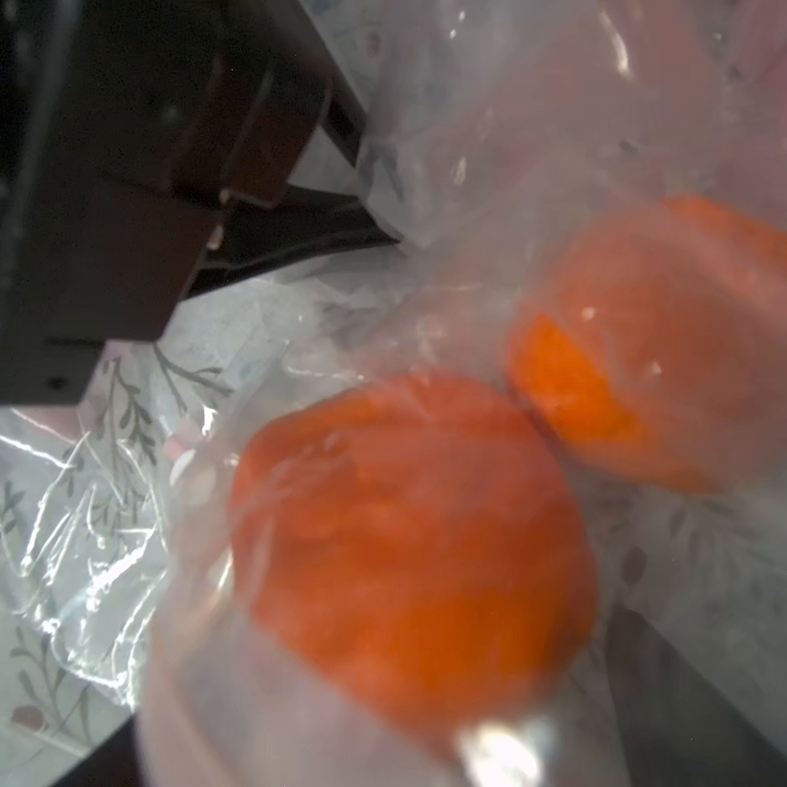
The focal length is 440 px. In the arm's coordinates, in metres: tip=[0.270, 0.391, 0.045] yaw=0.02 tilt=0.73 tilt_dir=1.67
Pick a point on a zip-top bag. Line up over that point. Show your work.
Zip-top bag: at (37, 511)
Going straight down, the gripper lands at: (451, 606)
Error right in the picture ≈ -0.136 m
Error up in the picture ≈ 0.023 m
Picture right, in the arm's axes = (cos(yaw), sin(yaw)) = (cos(0.02), sin(0.02)) = (1.000, 0.020)
Picture up, in the arm's axes = (-sin(yaw), cos(yaw)) = (-0.020, 1.000)
Move = error right * picture right + error up * picture up = -0.136 * (1.000, 0.020) + 0.023 * (-0.020, 1.000) = (-0.136, 0.020) m
Target = tip + move = (0.270, 0.391) + (-0.136, 0.020) = (0.134, 0.411) m
Distance to move = sqrt((-0.136)^2 + 0.020^2) = 0.137 m
Lined up already (within 0.02 m)? 0.137 >= 0.02, so no
